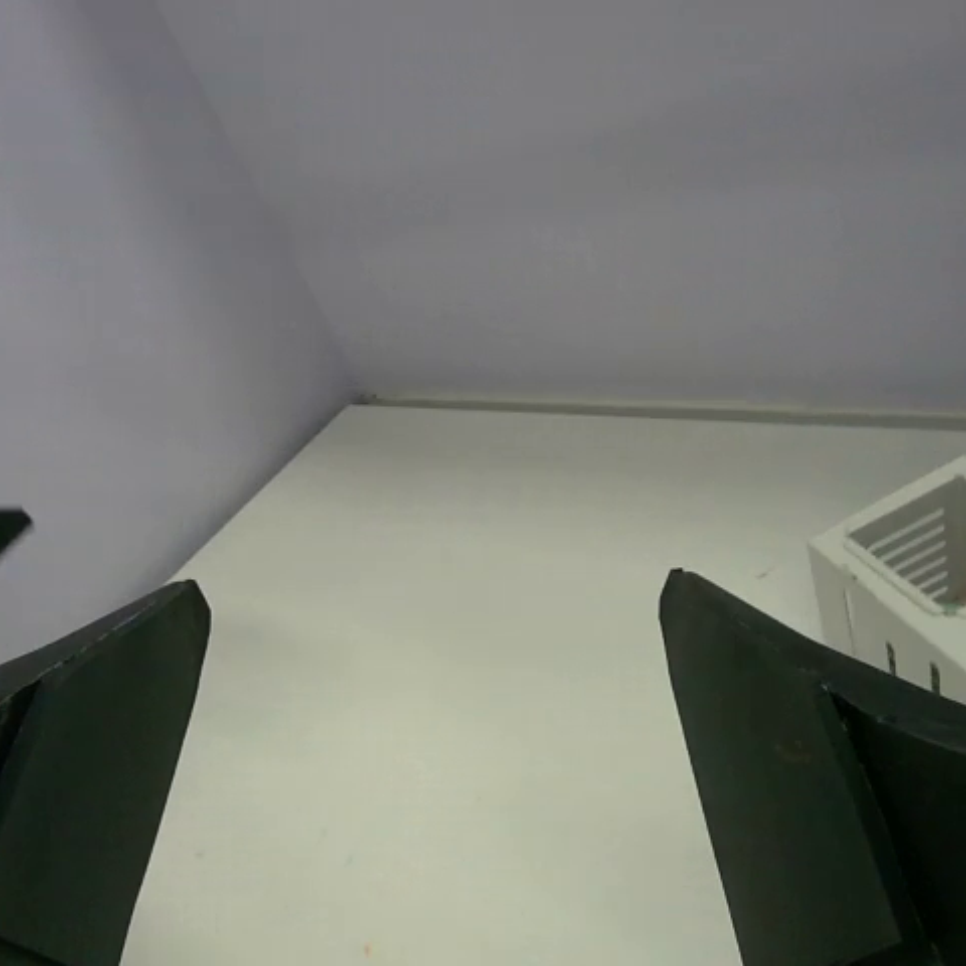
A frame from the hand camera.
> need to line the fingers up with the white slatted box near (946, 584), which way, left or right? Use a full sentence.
Measured against the claw, the white slatted box lies right.
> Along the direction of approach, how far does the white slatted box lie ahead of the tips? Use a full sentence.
The approach depth from the fingertips to the white slatted box is about 17.2 cm.
